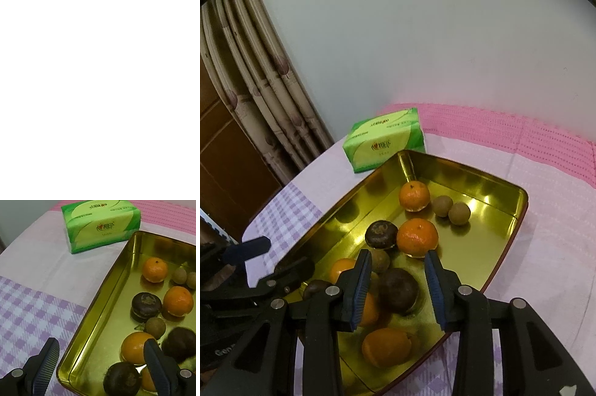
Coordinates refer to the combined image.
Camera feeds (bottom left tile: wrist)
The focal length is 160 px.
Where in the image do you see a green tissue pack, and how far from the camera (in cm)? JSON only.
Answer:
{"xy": [100, 223], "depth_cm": 25.1}

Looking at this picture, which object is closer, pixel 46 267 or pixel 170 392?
pixel 170 392

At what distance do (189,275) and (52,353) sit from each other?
21.2cm

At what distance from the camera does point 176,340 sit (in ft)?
0.530

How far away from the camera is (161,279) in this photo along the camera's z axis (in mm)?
223

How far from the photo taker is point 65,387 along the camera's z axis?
0.131m

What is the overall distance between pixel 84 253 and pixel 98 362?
191 mm

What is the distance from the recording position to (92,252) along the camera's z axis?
286mm

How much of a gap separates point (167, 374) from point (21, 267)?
30.3 cm

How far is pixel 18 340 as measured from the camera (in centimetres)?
20.5

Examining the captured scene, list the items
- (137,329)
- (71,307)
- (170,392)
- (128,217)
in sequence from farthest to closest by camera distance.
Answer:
(128,217) → (71,307) → (137,329) → (170,392)

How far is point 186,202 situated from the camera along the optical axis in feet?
1.184

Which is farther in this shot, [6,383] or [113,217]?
[113,217]

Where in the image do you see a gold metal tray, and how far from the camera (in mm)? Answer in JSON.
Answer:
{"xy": [100, 319], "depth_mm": 205}

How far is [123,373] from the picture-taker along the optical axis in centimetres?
14.5

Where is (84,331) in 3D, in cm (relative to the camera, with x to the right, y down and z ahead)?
(-1.4, 3.6, 17.3)

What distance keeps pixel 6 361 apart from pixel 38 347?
0.179 ft

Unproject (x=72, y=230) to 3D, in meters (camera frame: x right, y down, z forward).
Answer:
(-0.042, -0.110, 0.250)

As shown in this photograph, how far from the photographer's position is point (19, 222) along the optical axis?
72.4cm
